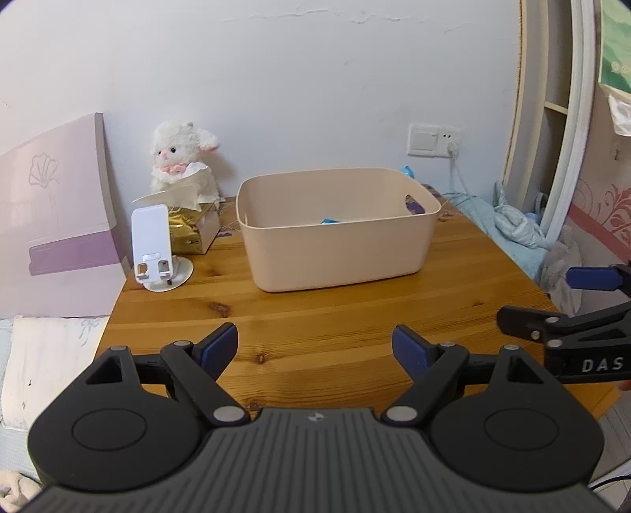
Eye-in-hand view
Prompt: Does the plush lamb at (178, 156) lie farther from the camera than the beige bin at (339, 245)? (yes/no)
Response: Yes

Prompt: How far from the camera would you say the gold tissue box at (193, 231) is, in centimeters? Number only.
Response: 48.4

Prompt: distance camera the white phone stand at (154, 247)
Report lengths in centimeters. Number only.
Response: 40.0

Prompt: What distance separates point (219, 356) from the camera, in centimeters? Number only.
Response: 11.9

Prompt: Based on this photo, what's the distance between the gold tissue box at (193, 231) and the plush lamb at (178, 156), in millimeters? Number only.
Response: 182

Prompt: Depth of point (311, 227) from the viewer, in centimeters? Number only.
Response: 35.2

